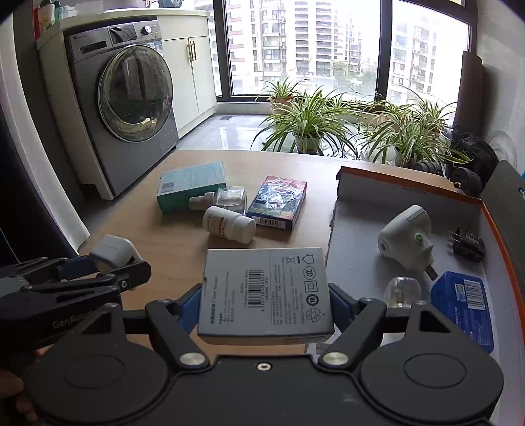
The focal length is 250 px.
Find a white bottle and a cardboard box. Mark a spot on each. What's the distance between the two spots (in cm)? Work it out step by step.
White bottle: pixel (226, 223), depth ≈ 26.4 cm
Cardboard box: pixel (261, 296), depth ≈ 12.1 cm
Offset across the image ≈ 5.6 cm
Depth offset = 26.4 − 12.1 = 14.3 cm
Total distance = √(offset across the image² + depth offset²) = √(5.6² + 14.3²) = 15.4 cm
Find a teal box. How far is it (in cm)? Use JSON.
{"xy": [179, 185], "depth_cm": 32.3}
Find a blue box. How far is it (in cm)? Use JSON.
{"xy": [458, 296], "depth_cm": 16.8}
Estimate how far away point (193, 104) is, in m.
1.45
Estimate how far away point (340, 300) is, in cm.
11.0
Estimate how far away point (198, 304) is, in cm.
11.7
